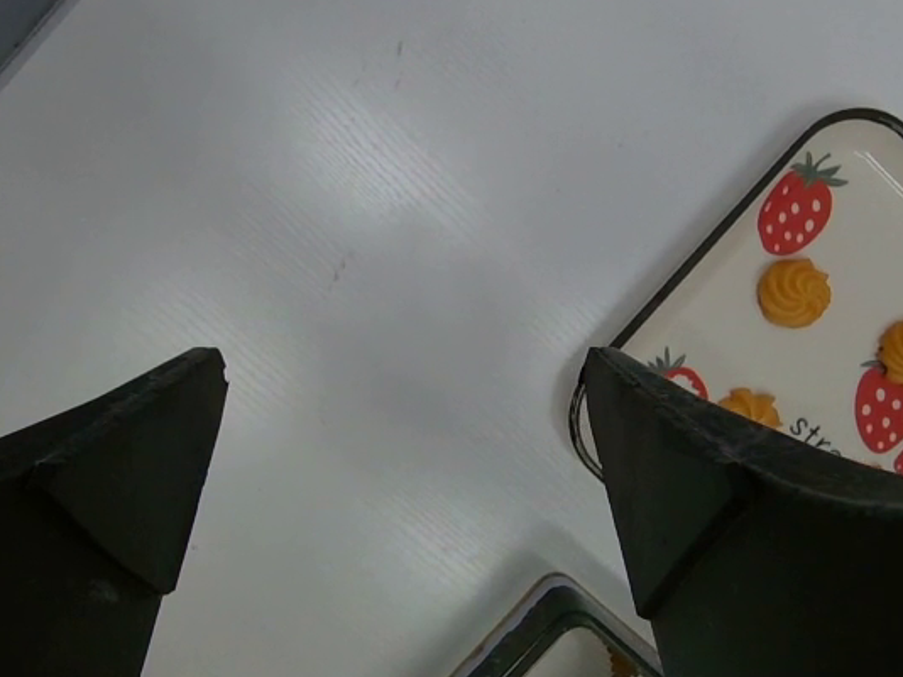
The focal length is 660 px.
Find: distance between gripper tips and the tray near [873, 210]. Roughly is fine. Write numbers in words.
Answer:
thirty-six centimetres
